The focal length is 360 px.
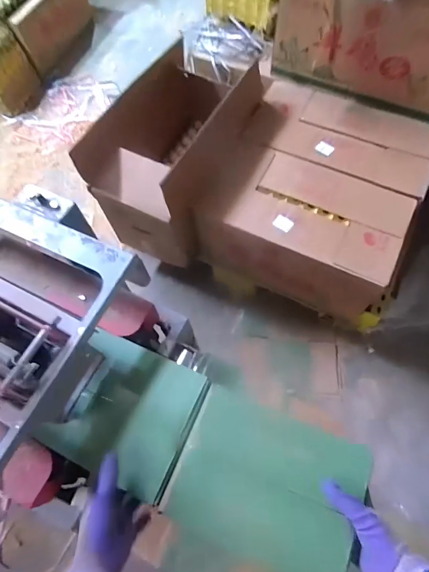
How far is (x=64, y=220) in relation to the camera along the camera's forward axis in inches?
24.37

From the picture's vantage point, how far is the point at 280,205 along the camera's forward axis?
1.08 m

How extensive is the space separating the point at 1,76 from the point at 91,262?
1878mm

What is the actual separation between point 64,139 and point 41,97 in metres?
0.48

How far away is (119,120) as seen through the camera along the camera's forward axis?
46.25 inches

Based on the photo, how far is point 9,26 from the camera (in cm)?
181.7

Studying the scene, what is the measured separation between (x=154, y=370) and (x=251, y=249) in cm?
77.0

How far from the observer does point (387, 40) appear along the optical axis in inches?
41.66

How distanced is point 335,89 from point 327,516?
1.24 m

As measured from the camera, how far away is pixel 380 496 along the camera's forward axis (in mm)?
1167

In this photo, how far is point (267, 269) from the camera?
1269 millimetres

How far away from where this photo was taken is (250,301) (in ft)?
4.38

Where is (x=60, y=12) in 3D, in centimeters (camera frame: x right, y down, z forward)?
(-87.9, -156.6, 205.2)

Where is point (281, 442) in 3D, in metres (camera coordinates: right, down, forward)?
(0.115, 0.267, 0.609)

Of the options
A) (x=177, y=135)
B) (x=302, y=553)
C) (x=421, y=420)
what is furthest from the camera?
(x=177, y=135)

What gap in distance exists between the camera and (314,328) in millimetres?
1312

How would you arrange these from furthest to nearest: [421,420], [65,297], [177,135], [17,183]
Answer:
[17,183] → [177,135] → [421,420] → [65,297]

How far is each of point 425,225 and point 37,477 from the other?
1.47 m

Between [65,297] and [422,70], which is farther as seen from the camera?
[422,70]

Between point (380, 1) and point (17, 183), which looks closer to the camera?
point (380, 1)

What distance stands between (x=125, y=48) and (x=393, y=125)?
170.8 cm

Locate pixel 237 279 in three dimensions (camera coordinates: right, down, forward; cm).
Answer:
(8.4, -2.5, 132.9)

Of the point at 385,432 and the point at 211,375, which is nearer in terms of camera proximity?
the point at 211,375
